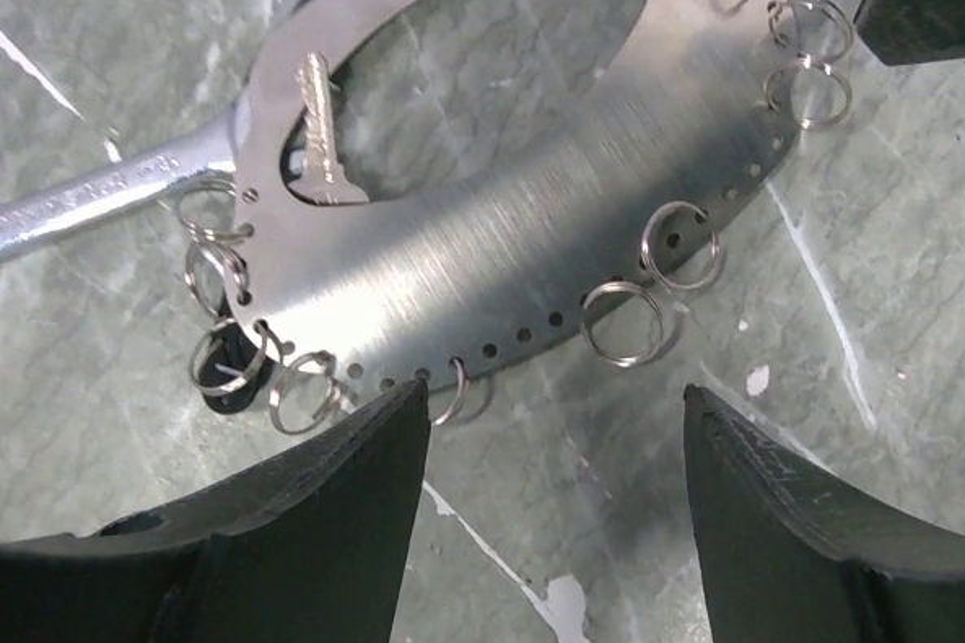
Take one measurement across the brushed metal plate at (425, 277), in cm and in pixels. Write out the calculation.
Physical size ≈ 15.0 cm
Edge pixels: (240, 154), (785, 154)
Size in pixels = 785 - 240 = 545 px
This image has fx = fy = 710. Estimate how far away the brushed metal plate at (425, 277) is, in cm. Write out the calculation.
Distance from the camera = focal length * physical size / size in pixels = 710 * 15.0 / 545 = 19.5 cm
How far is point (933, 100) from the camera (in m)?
0.191
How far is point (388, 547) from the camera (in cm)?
11.9
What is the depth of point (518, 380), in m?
0.194
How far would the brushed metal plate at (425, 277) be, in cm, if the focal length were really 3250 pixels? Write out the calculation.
Distance from the camera = focal length * physical size / size in pixels = 3250 * 15.0 / 545 = 89.4 cm
